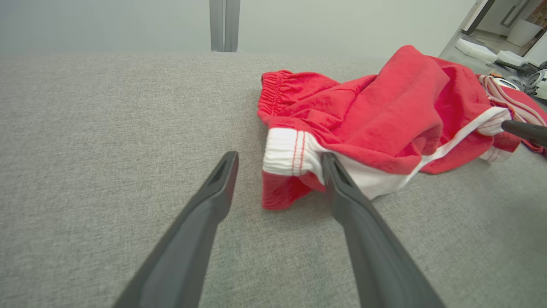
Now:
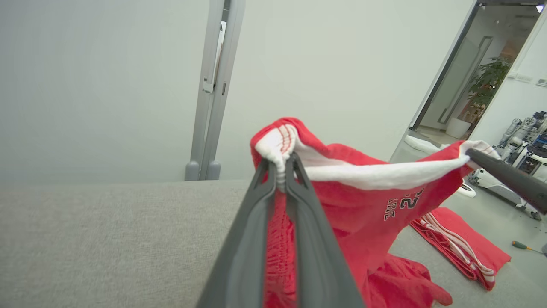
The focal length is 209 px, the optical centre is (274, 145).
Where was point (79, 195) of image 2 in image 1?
[93, 53]
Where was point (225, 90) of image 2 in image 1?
out of view
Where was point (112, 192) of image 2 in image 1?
[127, 52]
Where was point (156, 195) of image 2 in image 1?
[174, 55]
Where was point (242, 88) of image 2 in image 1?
out of view
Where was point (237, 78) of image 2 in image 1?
out of view
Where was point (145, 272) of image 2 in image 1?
[168, 107]
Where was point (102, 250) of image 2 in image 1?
[121, 89]
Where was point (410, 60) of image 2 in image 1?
out of view
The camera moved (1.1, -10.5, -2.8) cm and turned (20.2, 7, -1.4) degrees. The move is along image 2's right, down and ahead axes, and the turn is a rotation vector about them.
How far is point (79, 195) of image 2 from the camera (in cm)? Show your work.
Same point in image 1: (93, 53)
Lens distortion: too large to triangulate
Estimated depth ≈ 28.6 cm
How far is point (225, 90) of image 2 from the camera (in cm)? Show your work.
Same point in image 1: out of view, so can't triangulate
Estimated depth ≈ 60.3 cm
